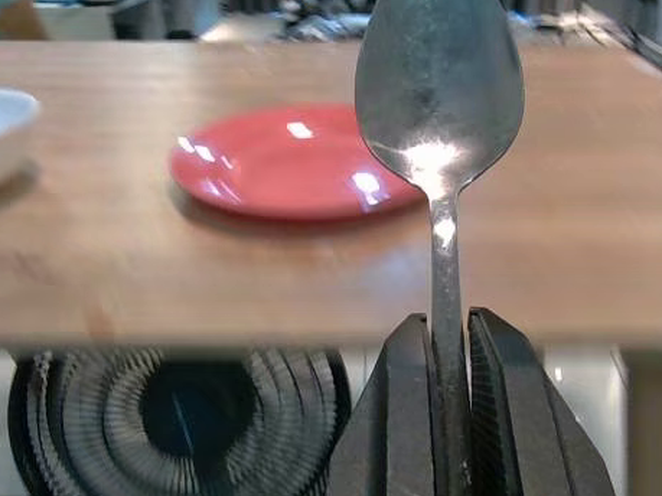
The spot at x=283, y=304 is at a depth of 29.5 cm.
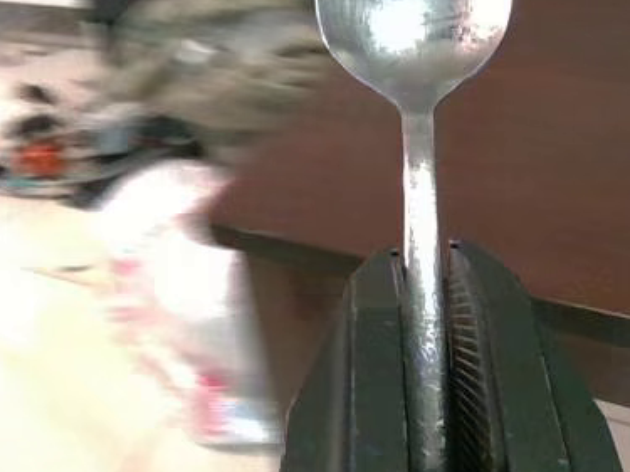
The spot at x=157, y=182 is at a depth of 113.0 cm.
